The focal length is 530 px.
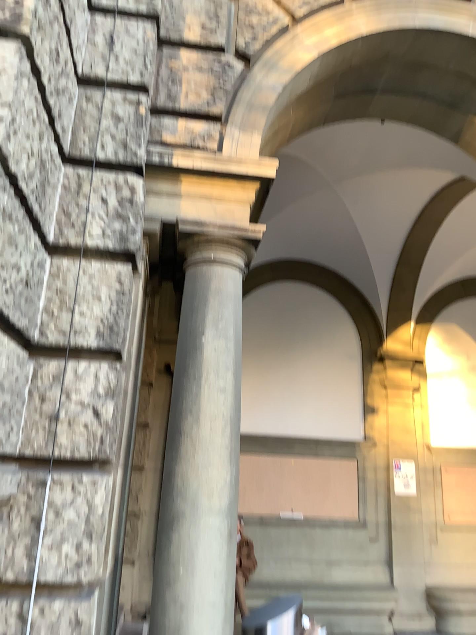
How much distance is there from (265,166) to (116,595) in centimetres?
284

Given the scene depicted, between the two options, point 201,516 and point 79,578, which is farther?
point 201,516

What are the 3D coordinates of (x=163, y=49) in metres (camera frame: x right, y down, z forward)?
(-0.45, -1.59, 3.21)

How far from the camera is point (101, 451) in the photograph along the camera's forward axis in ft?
7.87

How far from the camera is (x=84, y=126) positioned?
285 centimetres

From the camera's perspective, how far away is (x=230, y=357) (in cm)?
283

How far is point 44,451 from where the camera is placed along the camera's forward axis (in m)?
2.32

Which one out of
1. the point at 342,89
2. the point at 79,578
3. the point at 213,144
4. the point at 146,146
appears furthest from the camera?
the point at 342,89

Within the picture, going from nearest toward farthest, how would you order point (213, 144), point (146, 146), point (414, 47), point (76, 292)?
point (76, 292) → point (146, 146) → point (213, 144) → point (414, 47)

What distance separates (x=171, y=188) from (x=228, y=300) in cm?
74

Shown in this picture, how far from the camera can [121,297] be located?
2695 millimetres

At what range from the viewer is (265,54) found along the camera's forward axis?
341 centimetres

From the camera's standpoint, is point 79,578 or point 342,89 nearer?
point 79,578

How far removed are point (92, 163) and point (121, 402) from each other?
48.8 inches

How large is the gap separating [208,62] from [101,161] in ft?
3.47

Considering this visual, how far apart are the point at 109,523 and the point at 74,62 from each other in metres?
2.41

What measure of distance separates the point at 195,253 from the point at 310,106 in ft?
6.34

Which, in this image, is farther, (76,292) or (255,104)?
(255,104)

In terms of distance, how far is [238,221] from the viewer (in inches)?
122

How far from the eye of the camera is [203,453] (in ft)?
8.77

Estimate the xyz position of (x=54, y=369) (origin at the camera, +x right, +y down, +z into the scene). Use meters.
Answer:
(-0.83, 0.27, 2.41)

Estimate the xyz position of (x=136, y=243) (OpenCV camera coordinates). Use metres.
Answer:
(-0.52, -0.35, 2.75)

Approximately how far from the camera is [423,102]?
4426 mm
